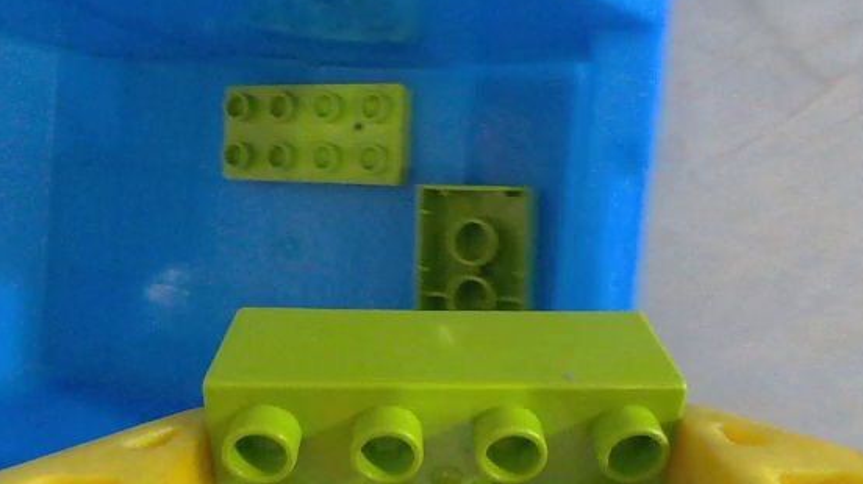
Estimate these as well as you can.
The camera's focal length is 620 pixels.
- Were the two exactly the same model, which would appear bigger in this gripper's view, the green brick at (474, 228) or the lime green lego at (380, 436)?
= the lime green lego
- Would `dist(the lime green lego at (380, 436)) > dist(the green brick at (474, 228))` evaluate to true, with dist measured from the camera?
= no
- If you convert top-origin pixel y to y-up coordinates using y' = height - y, which has the larger y', the green brick at (474, 228) or the lime green lego at (380, 436)?
= the green brick
